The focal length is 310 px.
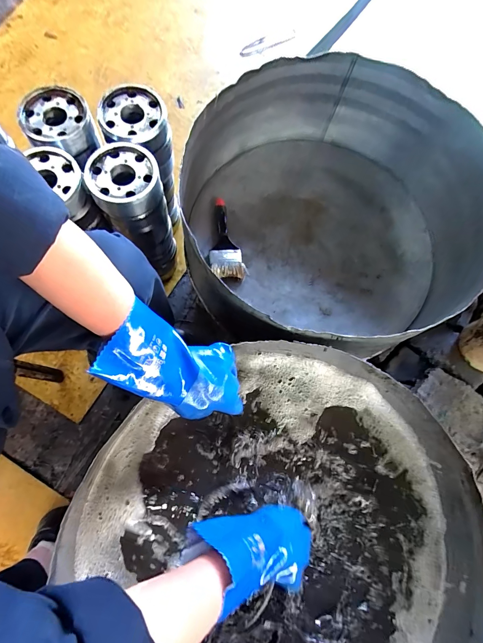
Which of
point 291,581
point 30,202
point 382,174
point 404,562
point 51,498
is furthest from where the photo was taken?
point 382,174

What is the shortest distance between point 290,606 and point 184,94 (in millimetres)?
1319

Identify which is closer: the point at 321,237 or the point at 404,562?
the point at 404,562

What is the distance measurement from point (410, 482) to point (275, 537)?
263mm

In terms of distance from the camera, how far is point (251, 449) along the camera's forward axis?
48.4cm

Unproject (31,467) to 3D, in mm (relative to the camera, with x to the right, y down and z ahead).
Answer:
(-517, 363, 676)

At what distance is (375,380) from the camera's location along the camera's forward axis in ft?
1.641

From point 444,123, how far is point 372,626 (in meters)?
0.883

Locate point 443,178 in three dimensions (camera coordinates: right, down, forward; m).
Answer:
(0.412, -0.284, 0.713)

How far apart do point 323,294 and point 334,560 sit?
49.9 cm

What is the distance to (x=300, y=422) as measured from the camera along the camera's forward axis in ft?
1.704

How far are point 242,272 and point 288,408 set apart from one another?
1.046 ft

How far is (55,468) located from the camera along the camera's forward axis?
26.77 inches

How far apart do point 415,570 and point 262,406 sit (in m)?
0.340

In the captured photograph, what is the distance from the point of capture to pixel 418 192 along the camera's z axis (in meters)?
0.763

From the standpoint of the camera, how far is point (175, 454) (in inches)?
18.34

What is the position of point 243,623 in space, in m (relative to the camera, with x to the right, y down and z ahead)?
(0.003, 0.443, 0.398)

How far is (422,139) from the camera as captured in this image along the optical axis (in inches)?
28.21

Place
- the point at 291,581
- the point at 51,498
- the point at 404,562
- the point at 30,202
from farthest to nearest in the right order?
the point at 51,498 > the point at 404,562 > the point at 291,581 > the point at 30,202

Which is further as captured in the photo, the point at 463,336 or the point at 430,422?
the point at 463,336

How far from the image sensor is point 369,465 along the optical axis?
1.658ft

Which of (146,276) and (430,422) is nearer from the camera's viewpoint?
(146,276)

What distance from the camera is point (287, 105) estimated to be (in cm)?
73.8
